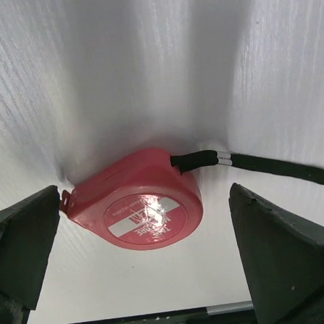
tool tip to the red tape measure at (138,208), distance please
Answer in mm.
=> 16 mm in a straight line.
